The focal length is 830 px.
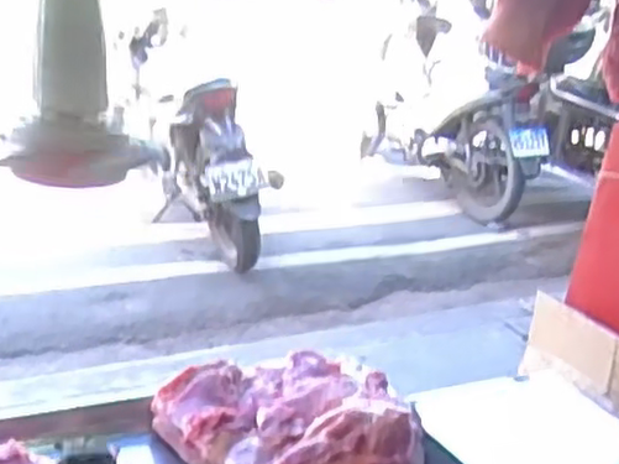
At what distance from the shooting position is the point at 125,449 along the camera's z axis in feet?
3.19

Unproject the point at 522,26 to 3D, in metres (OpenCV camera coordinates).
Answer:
(0.203, -0.191, 0.810)

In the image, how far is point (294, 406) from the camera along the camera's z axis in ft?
2.97

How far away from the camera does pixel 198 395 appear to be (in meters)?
0.94

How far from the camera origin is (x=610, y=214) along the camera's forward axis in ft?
6.35

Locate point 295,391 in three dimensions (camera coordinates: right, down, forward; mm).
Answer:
(-15, 188, 964)

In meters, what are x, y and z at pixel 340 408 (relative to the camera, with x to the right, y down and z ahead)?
(0.035, 0.196, 0.901)

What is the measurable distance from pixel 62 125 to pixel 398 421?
0.47 metres

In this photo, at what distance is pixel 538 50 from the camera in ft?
2.66

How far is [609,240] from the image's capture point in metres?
1.97

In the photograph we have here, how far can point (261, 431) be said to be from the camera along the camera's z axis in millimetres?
890

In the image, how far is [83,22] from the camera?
574 mm

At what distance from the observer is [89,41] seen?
57.7 centimetres
